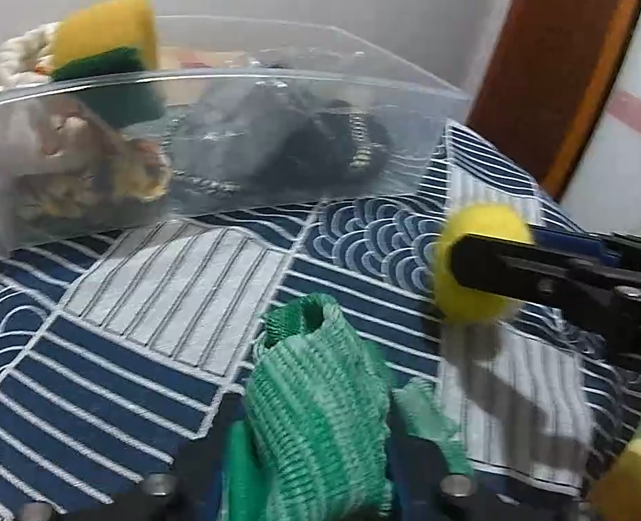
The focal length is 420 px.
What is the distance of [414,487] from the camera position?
77 millimetres

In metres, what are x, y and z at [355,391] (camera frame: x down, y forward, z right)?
(0.030, 0.093, 0.008)

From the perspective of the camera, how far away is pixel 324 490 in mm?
76

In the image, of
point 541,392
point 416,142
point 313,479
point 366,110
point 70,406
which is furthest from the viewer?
point 416,142

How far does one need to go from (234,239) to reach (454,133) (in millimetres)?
234

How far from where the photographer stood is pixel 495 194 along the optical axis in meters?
0.289

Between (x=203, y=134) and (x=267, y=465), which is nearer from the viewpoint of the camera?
(x=267, y=465)

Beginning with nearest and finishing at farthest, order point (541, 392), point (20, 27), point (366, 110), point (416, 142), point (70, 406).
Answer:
point (70, 406), point (541, 392), point (366, 110), point (416, 142), point (20, 27)

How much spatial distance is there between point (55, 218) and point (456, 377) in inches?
7.04

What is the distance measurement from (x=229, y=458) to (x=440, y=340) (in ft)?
0.360

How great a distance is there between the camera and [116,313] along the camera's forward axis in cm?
14.5

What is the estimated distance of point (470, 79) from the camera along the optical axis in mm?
2210

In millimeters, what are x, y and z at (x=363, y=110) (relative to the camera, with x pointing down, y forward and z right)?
(-73, 197, 21)

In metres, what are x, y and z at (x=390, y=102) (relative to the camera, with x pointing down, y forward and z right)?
(-0.080, 0.201, 0.035)

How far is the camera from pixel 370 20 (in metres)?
1.688

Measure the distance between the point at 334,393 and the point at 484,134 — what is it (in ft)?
7.972

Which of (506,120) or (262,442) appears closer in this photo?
(262,442)

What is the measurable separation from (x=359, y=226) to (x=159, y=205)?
100mm

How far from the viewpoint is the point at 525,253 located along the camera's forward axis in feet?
0.420

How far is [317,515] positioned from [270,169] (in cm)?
15.8

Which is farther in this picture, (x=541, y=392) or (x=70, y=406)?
(x=541, y=392)

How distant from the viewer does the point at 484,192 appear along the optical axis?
28.8 centimetres

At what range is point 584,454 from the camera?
0.134m
